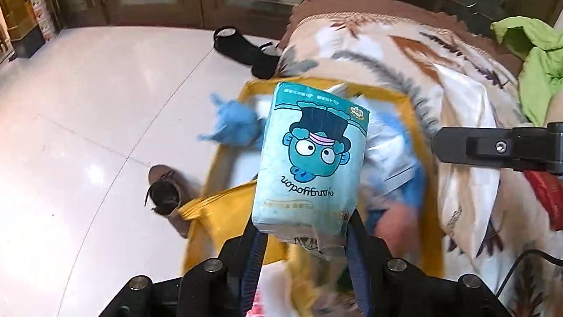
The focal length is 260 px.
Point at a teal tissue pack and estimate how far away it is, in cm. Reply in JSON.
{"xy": [312, 164], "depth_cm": 10.7}
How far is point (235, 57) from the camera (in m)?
0.973
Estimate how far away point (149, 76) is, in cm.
92.7
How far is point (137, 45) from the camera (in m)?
1.066
